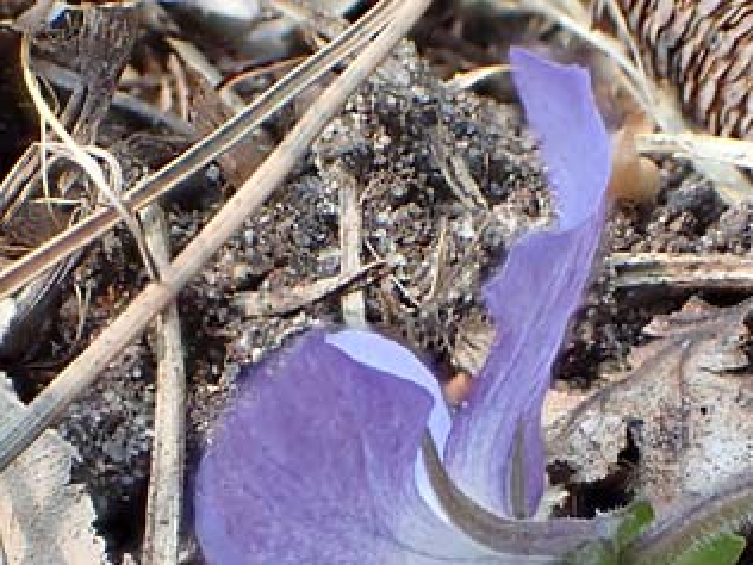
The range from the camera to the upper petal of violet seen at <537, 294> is 7 cm.
